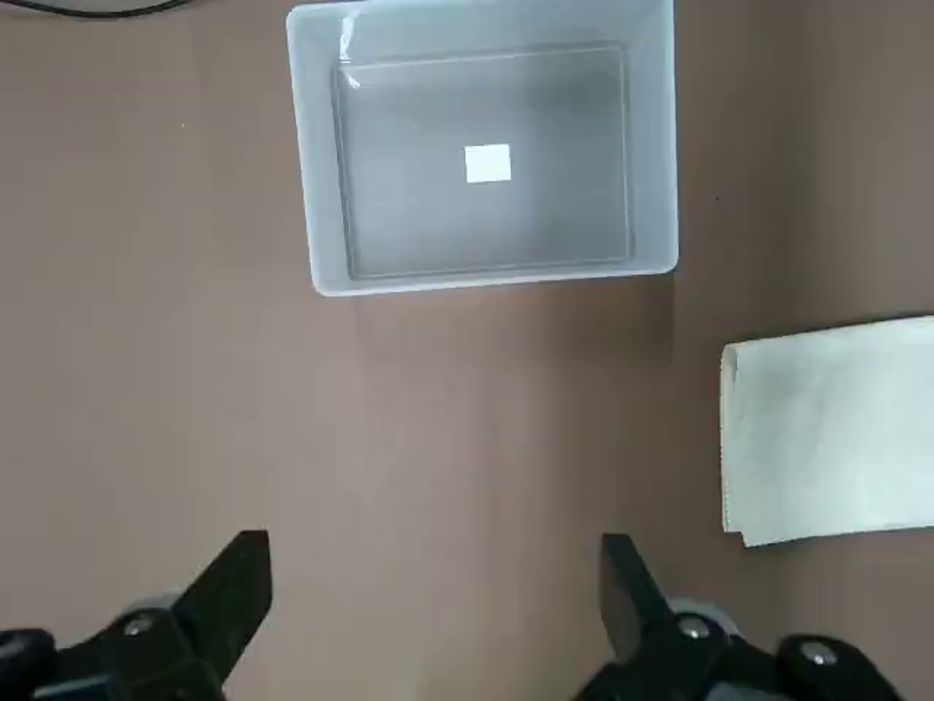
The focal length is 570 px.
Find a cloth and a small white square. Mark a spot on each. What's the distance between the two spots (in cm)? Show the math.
Cloth: at (825, 409), depth ≈ 59.9 cm
Small white square: at (488, 161), depth ≈ 58.1 cm
Gap in the image plane ≈ 44.2 cm
Depth gap = 59.9 − 58.1 = 1.8 cm
Total distance = √(gap in the image plane² + depth gap²) = √(44.2² + 1.8²) = 44.2 cm
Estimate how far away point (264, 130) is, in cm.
57.5
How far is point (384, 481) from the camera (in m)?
0.626
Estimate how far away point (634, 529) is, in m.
0.632
